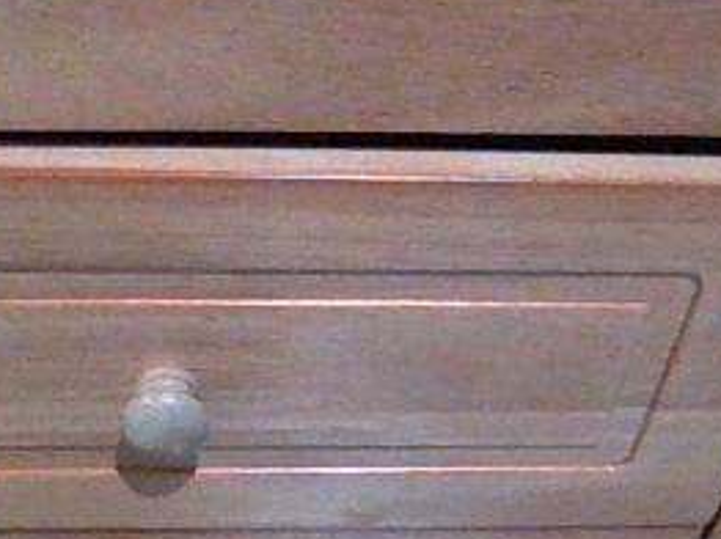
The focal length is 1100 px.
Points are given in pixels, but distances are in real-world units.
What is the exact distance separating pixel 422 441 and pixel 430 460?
10mm

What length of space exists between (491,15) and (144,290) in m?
0.109

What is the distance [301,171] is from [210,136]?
0.94 inches

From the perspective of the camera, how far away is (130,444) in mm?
319

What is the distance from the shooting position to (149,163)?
0.850ft

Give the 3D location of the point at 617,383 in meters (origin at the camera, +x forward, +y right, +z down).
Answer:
(0.320, 0.074, 0.033)

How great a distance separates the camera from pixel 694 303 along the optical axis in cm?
30.2

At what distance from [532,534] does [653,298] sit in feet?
0.362

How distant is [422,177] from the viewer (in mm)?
265

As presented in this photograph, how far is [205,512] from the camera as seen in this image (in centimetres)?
34.3

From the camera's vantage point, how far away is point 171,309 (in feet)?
0.940

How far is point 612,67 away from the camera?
25.5 centimetres

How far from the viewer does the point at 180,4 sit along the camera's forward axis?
236 mm

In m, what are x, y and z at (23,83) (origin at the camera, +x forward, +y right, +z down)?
(0.245, -0.074, -0.040)

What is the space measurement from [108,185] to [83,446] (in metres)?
0.096

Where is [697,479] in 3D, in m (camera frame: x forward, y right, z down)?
(0.354, 0.109, 0.068)

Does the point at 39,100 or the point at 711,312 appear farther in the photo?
the point at 711,312

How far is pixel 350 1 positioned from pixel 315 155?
4.0 cm

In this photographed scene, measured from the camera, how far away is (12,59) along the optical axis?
24.1 cm

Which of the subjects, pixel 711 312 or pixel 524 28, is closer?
pixel 524 28
